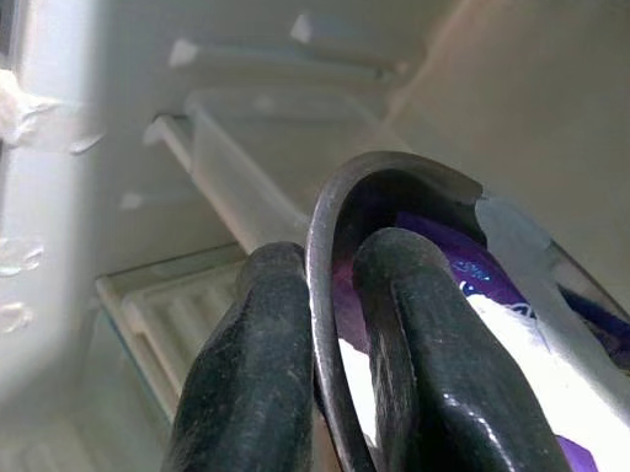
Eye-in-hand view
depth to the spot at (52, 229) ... 32 cm
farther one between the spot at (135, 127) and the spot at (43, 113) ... The spot at (135, 127)
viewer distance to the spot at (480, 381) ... 6 cm
